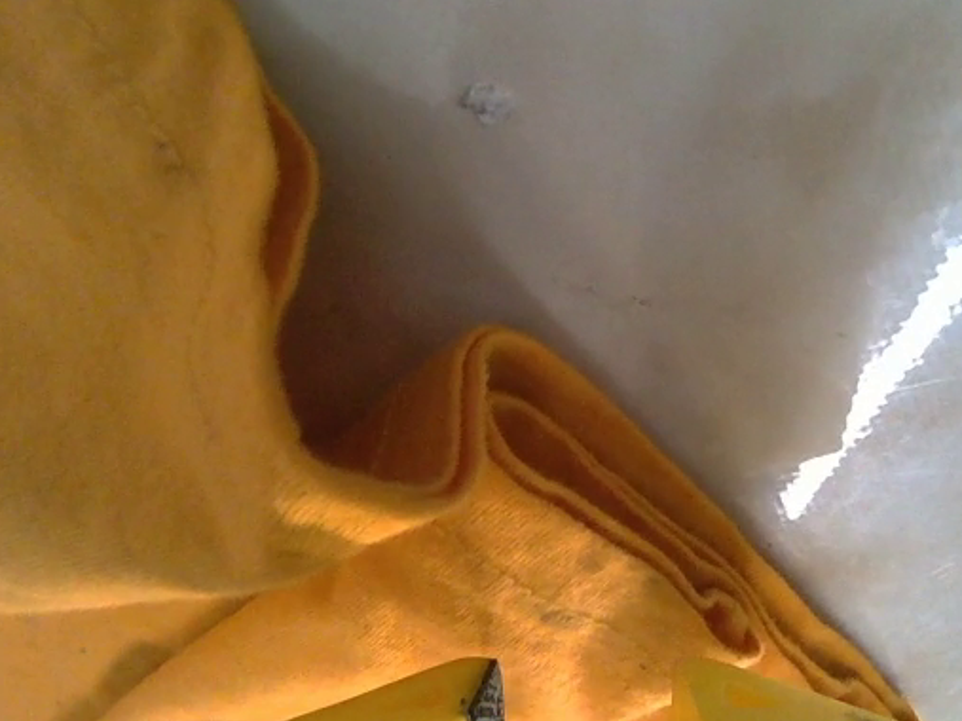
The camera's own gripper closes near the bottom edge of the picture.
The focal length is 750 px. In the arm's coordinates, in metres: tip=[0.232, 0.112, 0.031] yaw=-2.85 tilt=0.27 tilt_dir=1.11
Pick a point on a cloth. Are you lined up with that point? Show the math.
Cloth: pixel (494, 517)
Spot straight below the gripper: (600, 620)
Gap right in the picture ≈ -0.014 m
Gap up in the picture ≈ 0.016 m
Picture right, in the arm's axes = (cos(yaw), sin(yaw)) = (cos(-2.85), sin(-2.85)) = (-0.958, -0.287)
Picture up, in the arm's axes = (-sin(yaw), cos(yaw)) = (0.287, -0.958)
Move = gap right × picture right + gap up × picture up = -0.014 × (-0.958, -0.287) + 0.016 × (0.287, -0.958) = (0.018, -0.011) m
Target = tip + move = (0.232, 0.112) + (0.018, -0.011) = (0.250, 0.101) m
Distance to move = √(0.018² + (-0.011)²) = 0.021 m
Lined up (within 0.02 m)? 0.021 ≥ 0.02, so no
